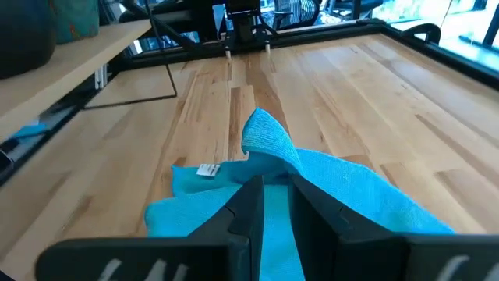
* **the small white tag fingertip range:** 20.7 cm.
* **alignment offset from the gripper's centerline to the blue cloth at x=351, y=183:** Right by 7.9 cm, then down by 6.3 cm.
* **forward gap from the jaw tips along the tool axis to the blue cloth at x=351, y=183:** 11.1 cm.
